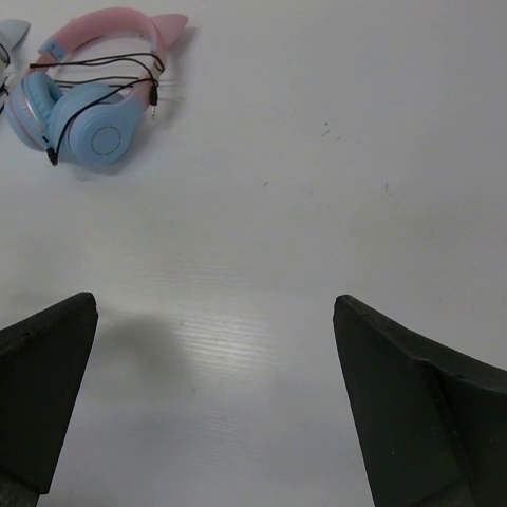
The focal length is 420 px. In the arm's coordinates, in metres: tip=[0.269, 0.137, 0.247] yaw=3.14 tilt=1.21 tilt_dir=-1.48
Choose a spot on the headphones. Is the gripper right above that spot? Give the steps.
Headphones: pixel (85, 126)
Going straight down, the gripper lands at: (288, 356)
Gap right in the image ≈ -0.180 m
Gap up in the image ≈ 0.216 m
Image right, in the arm's axes = (cos(yaw), sin(yaw)) = (cos(3.14), sin(3.14)) = (-1.000, 0.002)
Image up, in the arm's axes = (-sin(yaw), cos(yaw)) = (-0.002, -1.000)
Move = gap right × image right + gap up × image up = -0.180 × (-1.000, 0.002) + 0.216 × (-0.002, -1.000) = (0.180, -0.216) m
Target = tip + move = (0.269, 0.137) + (0.180, -0.216) = (0.449, -0.079) m
Distance to move = √(0.180² + (-0.216)²) = 0.281 m
Lined up (within 0.02 m)? 0.281 ≥ 0.02, so no
